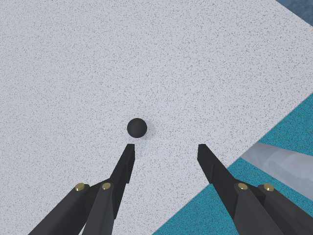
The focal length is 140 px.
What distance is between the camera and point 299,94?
0.793ft

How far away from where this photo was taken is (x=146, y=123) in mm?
290

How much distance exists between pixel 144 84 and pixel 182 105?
0.299 feet

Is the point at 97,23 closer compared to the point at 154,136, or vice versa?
the point at 154,136

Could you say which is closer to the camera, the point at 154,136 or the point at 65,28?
the point at 154,136

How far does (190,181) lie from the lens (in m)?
0.27

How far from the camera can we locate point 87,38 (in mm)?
323

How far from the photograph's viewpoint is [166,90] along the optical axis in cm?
28.5

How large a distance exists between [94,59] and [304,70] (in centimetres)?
40.4

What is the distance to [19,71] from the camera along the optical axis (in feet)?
1.17

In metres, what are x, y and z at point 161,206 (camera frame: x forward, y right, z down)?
(0.278, 0.009, 0.175)

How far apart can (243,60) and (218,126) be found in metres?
0.13

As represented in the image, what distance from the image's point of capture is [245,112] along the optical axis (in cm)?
25.6

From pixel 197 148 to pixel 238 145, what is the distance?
0.07 meters

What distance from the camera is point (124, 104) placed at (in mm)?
300

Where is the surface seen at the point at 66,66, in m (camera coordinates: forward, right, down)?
(0.331, -0.211, -0.119)

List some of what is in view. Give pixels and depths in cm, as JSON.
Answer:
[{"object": "ball", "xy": [137, 128], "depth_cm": 25.4}]
